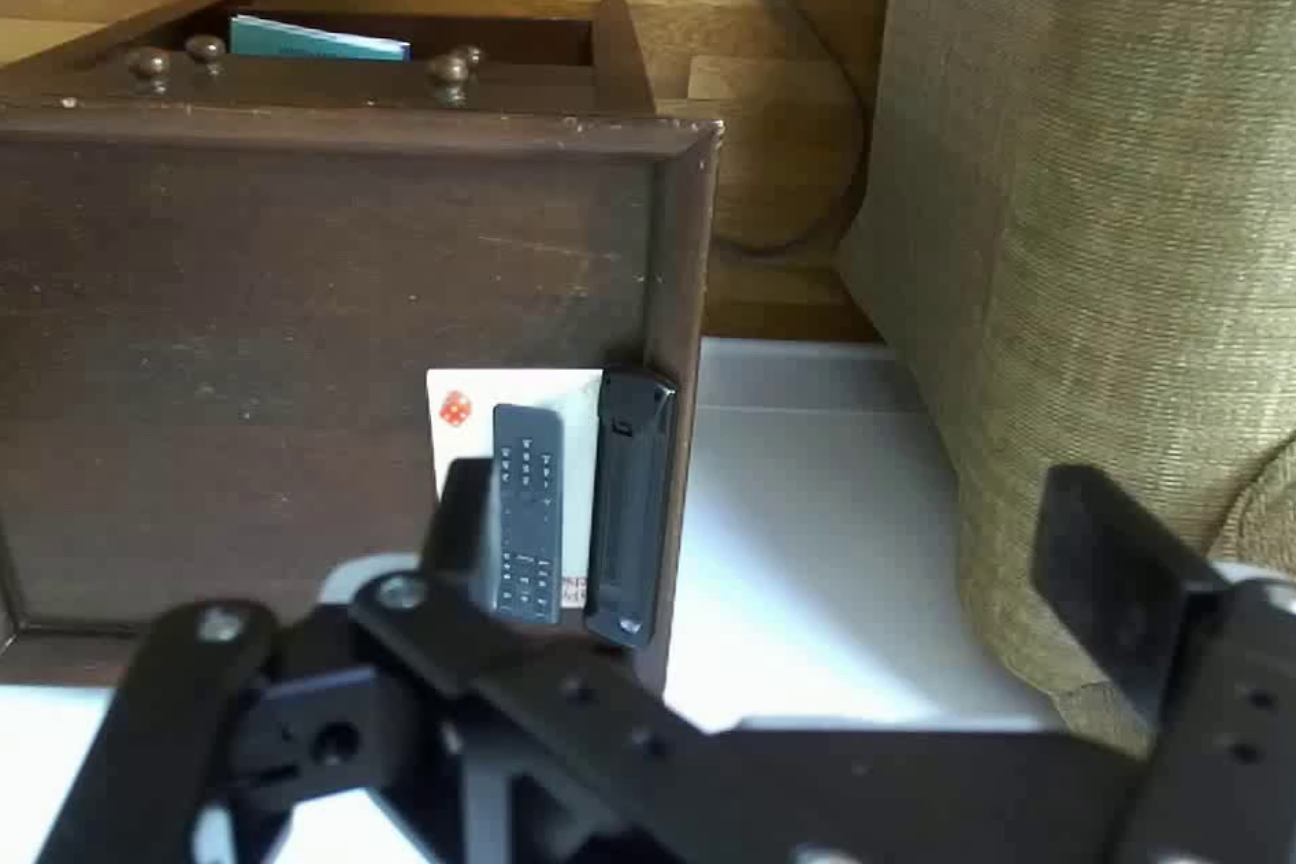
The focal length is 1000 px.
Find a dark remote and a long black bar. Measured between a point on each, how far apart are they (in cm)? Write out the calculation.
Dark remote: at (526, 514), depth: about 64.7 cm
Long black bar: at (634, 500), depth: about 63.1 cm
Difference in the image plane: about 7.0 cm
Depth difference = 64.7 - 63.1 = 1.6 cm
Straight-line distance = sqrt(difference in the image plane^2 + depth difference^2) = sqrt(7.0^2 + 1.6^2) = 7.2 cm
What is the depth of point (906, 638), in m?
0.83
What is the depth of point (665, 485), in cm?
62.9
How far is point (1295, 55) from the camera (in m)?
0.50
